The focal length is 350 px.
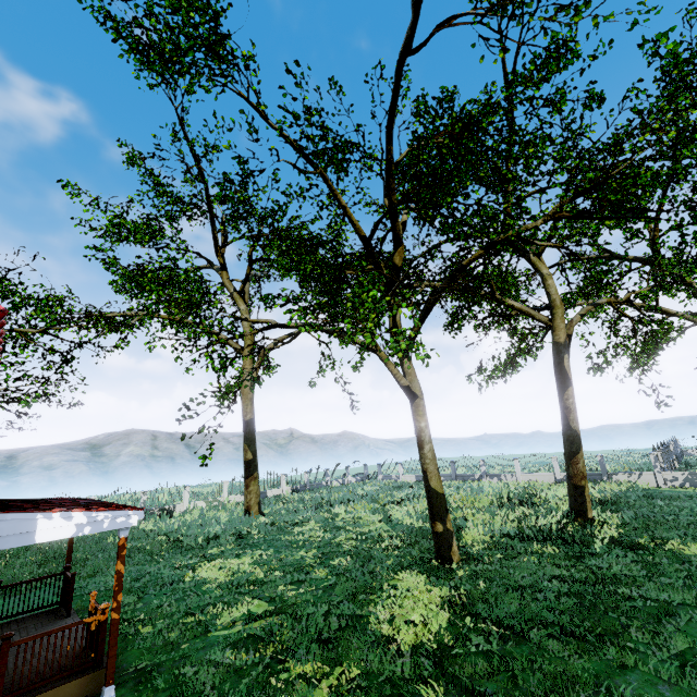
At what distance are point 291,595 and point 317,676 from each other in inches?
169

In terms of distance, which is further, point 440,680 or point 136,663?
point 136,663

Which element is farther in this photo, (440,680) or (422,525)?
(422,525)

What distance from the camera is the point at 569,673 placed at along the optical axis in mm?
5941

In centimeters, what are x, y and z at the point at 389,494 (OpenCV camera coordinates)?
(331, 1189, 2828)

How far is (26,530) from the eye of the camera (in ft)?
20.2

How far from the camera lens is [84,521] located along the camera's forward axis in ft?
22.1

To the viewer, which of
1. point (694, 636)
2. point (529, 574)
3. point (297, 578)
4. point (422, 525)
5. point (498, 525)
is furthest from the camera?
point (422, 525)

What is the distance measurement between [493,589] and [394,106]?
15.7m

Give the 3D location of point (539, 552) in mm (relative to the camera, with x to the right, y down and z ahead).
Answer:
(6881, 7352, 12547)

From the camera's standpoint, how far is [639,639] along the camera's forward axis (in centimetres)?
693

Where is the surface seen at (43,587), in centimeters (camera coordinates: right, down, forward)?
(-1144, 895, 1305)

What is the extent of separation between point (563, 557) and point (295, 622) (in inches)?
355

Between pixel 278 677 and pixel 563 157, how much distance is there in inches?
660

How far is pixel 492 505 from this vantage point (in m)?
19.8

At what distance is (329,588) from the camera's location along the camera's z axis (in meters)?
10.8

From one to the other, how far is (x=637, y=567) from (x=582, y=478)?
632 cm

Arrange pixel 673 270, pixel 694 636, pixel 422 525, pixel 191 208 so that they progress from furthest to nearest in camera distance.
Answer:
pixel 191 208
pixel 673 270
pixel 422 525
pixel 694 636

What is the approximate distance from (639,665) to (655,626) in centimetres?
187

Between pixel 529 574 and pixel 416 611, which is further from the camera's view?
pixel 529 574

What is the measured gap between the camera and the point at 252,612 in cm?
955

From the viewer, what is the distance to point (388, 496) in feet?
93.0

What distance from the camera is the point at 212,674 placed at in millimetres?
6914
